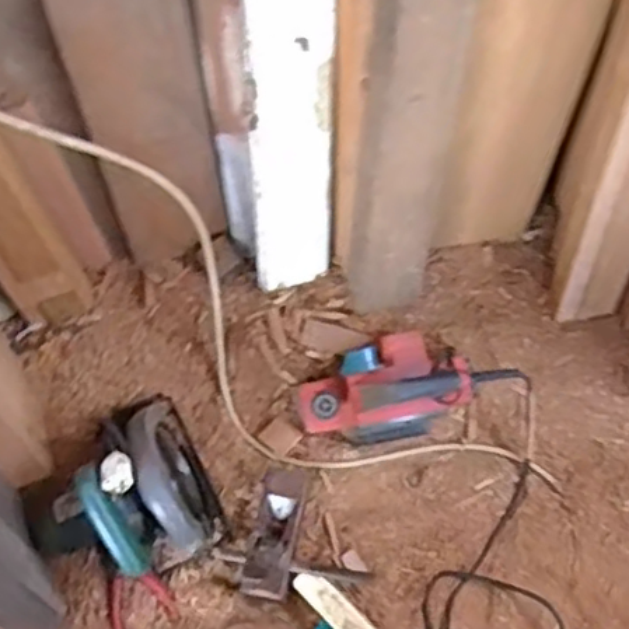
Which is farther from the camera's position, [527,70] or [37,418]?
[37,418]

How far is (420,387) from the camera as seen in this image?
3.927 ft

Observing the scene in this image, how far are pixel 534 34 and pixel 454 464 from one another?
61.2 centimetres

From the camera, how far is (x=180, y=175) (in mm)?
1266

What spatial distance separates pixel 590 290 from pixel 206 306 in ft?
1.906

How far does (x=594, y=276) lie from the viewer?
120.5 cm

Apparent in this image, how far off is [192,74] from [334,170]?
0.744 feet

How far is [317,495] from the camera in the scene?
4.068ft

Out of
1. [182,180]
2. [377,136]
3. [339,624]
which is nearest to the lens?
[377,136]

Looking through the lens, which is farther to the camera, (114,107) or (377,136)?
(114,107)

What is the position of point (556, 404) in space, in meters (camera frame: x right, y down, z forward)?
(0.373, 0.138, 1.281)

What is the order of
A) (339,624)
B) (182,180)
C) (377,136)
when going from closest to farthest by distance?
(377,136)
(339,624)
(182,180)

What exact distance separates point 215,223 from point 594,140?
576mm

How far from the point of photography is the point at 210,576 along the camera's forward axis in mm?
1200

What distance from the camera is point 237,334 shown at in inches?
51.31

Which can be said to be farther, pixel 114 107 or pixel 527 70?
pixel 114 107

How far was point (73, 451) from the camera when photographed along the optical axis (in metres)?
1.248

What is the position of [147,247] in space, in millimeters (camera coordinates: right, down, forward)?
(-261, -105, 1355)

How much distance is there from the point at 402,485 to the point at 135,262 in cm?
54.2

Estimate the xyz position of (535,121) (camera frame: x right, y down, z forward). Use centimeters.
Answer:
(29.9, -26.2, 113.4)

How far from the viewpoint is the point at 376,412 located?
1.207 m

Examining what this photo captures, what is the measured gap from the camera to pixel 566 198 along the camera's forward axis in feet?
3.945

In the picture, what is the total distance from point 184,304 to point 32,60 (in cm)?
41.0
